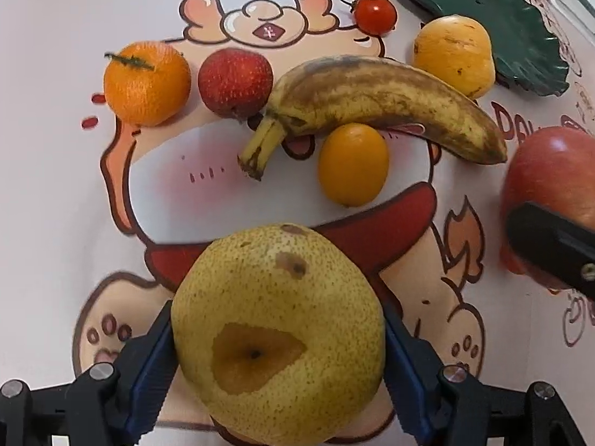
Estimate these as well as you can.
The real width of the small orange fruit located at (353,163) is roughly 3 cm.
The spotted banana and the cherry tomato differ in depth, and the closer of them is the spotted banana.
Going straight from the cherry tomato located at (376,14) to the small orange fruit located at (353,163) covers 12 cm.
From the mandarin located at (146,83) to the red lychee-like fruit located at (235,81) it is 4 cm.
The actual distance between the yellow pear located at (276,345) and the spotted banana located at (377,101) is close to 11 cm.
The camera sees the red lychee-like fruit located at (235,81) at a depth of 13 cm.
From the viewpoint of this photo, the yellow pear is 8 cm away.
